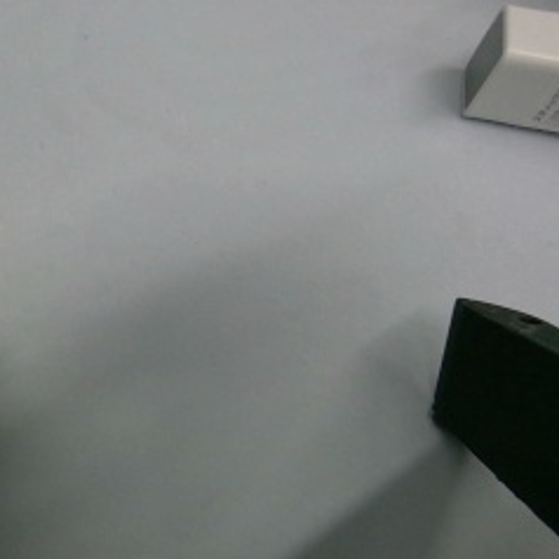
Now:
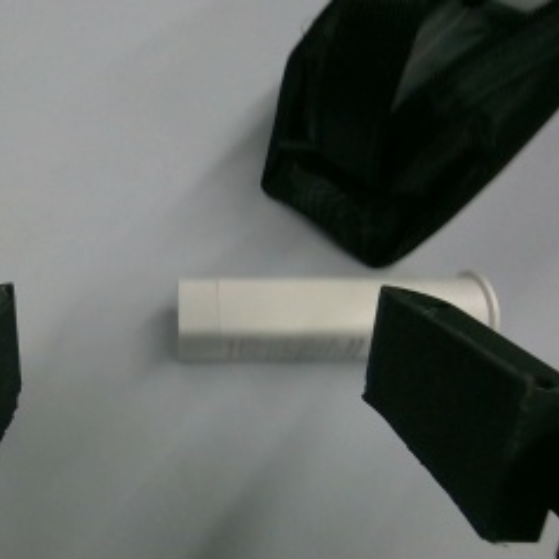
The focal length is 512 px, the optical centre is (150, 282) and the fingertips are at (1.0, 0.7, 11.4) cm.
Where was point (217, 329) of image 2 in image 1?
[557, 62]
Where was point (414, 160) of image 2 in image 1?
out of view
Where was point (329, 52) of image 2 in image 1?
out of view
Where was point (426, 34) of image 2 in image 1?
out of view
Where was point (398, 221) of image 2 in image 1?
out of view
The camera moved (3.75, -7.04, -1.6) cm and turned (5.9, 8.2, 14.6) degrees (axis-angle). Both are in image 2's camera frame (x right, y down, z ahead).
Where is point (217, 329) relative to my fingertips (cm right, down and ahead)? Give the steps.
Match in image 1: (557, 62)
Lens distortion: small
With the camera's turn undone = (557, 62) rotated by (-5.9, -8.2, -14.6) degrees = (384, 63)
Shift in y = 63 - 329 = -266 px
Pixels from centre = 63 - 282 = -219 px
Depth = (focal length * move down - pixels from centre * move ahead) / shift = (512 * (-7.04) - (-219) * (-1.6)) / (-266) = (-3604.48 - 350.4) / (-266) = -3954.88 / (-266) = 14.9 cm
Right of the camera = (x - centre x) * depth / focal length = (217 - 150) * 14.9 / 512 = 1.9 cm
Down from the camera = (y - centre y) * depth / focal length = (329 - 282) * 14.9 / 512 = 1.4 cm
From the fingertips = (right, down, depth) - fingertips = (1.9, 1.4, 14.9) - (1.0, 0.7, 11.4) = (0.9, 0.7, 3.5) cm
Would the fingertips close on that exact spot? no
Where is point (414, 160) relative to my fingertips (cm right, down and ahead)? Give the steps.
Match in image 1: out of view, so can't triangulate
Estimated depth: about 14.4 cm
Right of the camera = (x - centre x) * depth / focal length = (414 - 150) * 14.4 / 512 = 7.4 cm
Down from the camera = (y - centre y) * depth / focal length = (160 - 282) * 14.4 / 512 = -3.4 cm
From the fingertips = (right, down, depth) - fingertips = (7.4, -3.4, 14.4) - (1.0, 0.7, 11.4) = (6.4, -4.1, 3.0) cm
Would the fingertips close on that exact spot? no
